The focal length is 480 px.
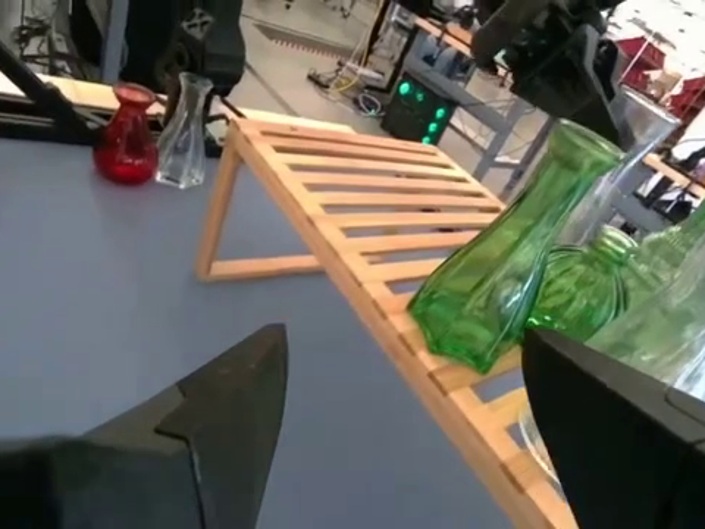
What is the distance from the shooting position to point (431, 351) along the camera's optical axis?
25.2 centimetres

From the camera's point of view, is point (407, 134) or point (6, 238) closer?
point (6, 238)

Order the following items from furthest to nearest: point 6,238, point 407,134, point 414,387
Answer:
point 407,134 → point 6,238 → point 414,387

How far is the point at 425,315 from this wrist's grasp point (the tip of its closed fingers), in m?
0.156

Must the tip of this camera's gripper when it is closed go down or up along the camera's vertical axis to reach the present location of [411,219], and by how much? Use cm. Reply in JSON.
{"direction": "up", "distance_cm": 5.2}

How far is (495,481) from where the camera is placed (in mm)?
212

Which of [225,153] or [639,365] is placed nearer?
[639,365]

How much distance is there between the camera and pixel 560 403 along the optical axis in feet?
0.280

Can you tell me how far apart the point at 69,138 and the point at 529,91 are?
51.6 cm

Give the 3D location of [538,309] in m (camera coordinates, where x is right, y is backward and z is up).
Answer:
(0.112, -0.283, -0.027)

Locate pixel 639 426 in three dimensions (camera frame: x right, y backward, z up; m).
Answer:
(0.039, -0.064, -0.022)

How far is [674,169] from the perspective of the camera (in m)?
2.429

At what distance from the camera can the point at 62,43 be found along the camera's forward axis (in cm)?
197.1

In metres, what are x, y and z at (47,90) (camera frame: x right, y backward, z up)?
(-0.335, -0.531, 0.191)

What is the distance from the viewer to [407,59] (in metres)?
3.424

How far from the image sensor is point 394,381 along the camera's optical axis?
18.48 inches

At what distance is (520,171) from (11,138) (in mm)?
3171

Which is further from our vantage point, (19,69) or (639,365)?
(19,69)

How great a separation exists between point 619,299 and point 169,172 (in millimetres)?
507

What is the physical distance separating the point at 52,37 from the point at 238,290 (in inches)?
82.44

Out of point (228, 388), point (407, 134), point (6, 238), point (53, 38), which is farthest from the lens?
point (407, 134)

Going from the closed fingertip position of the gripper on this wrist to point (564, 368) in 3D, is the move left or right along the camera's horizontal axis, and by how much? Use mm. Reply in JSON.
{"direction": "right", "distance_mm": 23}

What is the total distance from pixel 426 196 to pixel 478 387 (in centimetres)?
20.1

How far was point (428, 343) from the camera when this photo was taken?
0.841 ft

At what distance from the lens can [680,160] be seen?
2.508 meters

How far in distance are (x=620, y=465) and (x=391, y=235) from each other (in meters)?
0.274

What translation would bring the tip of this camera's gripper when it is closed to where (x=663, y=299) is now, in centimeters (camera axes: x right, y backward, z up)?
(11.3, -8.1, 0.3)
